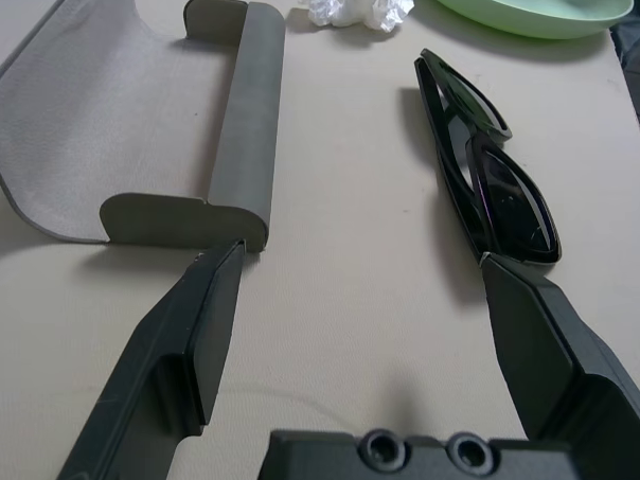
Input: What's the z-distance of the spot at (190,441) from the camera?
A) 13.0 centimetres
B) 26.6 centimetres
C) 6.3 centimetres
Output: A) 13.0 centimetres
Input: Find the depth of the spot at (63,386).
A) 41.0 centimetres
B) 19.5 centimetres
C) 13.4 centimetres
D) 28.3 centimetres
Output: C) 13.4 centimetres
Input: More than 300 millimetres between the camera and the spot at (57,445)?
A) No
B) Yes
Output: A) No
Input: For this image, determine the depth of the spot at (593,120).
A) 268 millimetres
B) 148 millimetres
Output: A) 268 millimetres
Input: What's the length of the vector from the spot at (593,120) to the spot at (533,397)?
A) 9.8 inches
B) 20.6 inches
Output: A) 9.8 inches
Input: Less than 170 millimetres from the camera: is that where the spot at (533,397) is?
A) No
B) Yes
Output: B) Yes
